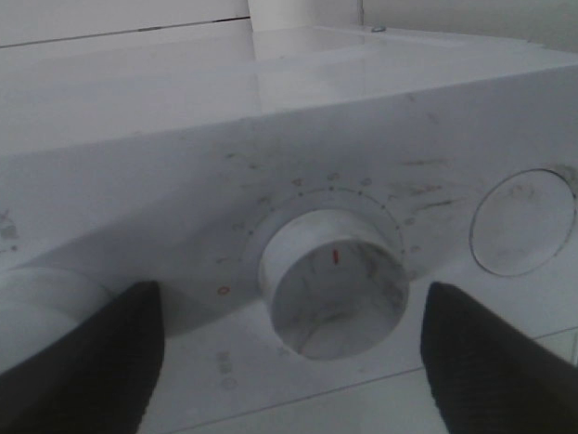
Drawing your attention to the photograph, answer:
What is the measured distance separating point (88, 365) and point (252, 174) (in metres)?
0.056

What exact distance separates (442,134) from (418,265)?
0.130 ft

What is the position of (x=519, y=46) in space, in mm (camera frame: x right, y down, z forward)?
(80, -59, 160)

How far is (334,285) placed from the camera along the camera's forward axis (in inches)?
4.53

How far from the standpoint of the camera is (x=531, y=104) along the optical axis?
12.7cm

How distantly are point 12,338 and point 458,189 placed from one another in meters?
0.117

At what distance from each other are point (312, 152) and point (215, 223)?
0.031m

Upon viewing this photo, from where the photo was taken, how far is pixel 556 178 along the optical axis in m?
0.138

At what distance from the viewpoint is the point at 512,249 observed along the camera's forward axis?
0.145 metres

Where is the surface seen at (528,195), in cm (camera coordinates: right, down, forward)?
(7.1, -0.6, 13.8)

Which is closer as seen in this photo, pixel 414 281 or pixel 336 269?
pixel 336 269

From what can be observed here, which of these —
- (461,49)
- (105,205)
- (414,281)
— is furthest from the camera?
(461,49)

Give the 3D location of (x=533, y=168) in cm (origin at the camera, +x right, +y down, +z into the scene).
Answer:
(7.1, -1.4, 13.5)

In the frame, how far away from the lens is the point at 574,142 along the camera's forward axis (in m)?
0.134

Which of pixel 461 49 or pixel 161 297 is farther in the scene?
pixel 461 49

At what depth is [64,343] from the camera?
0.285ft

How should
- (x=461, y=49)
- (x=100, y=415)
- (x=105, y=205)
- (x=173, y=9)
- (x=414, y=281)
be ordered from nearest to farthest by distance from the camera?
(x=100, y=415) < (x=105, y=205) < (x=414, y=281) < (x=461, y=49) < (x=173, y=9)

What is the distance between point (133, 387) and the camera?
105mm

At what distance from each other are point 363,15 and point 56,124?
0.292 meters

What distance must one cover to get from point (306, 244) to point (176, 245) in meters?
0.034

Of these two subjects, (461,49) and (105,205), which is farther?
(461,49)

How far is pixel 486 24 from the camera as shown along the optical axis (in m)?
0.214

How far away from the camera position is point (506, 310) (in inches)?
6.08
